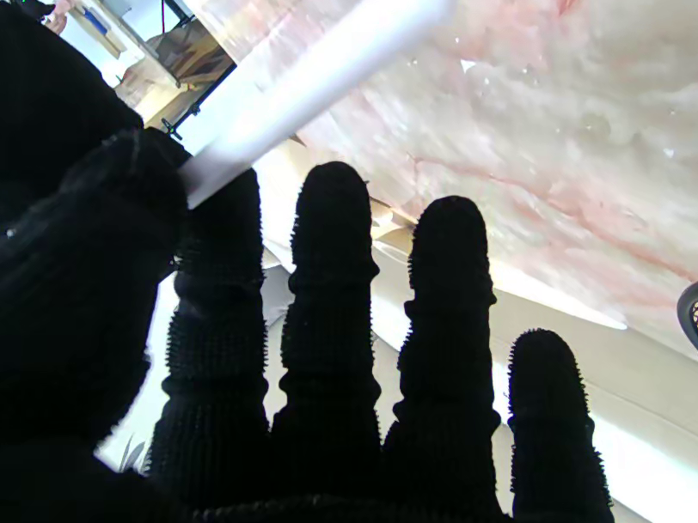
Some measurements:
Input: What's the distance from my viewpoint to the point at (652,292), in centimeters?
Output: Around 40.0cm.
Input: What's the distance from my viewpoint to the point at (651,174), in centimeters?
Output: Around 29.1cm.
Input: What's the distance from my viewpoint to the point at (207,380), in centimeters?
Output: Around 9.9cm.
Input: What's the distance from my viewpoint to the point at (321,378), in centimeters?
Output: Around 11.5cm.
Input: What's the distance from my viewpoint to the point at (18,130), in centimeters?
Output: Around 16.4cm.
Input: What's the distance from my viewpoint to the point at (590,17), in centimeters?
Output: Around 23.1cm.
